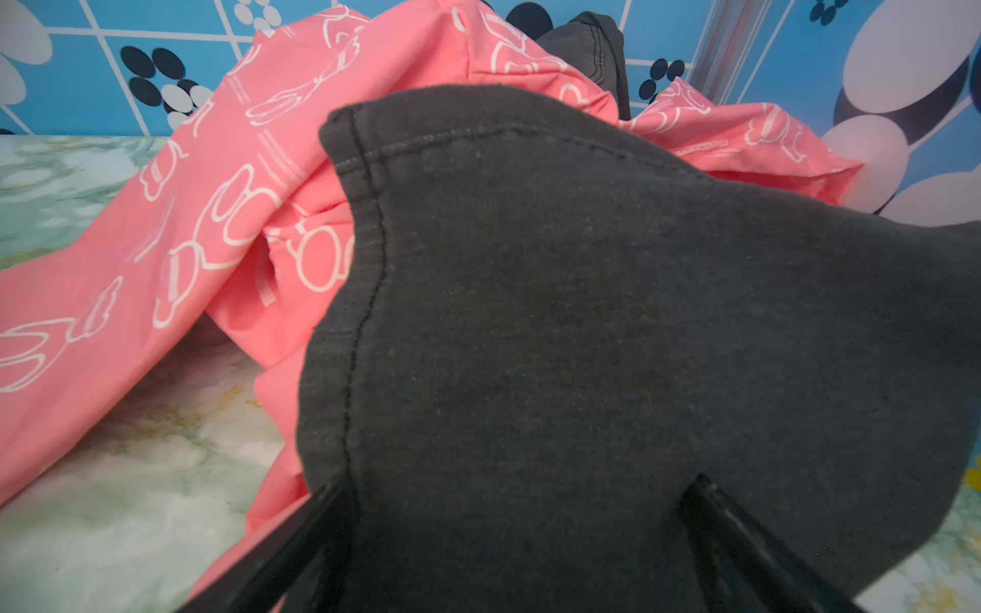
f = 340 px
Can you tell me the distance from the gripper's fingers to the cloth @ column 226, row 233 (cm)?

14.0

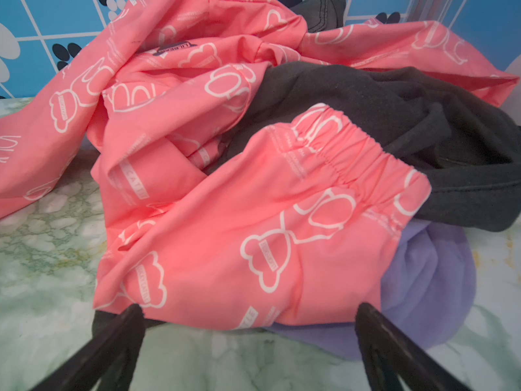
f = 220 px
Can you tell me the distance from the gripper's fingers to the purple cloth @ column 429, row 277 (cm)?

12.0

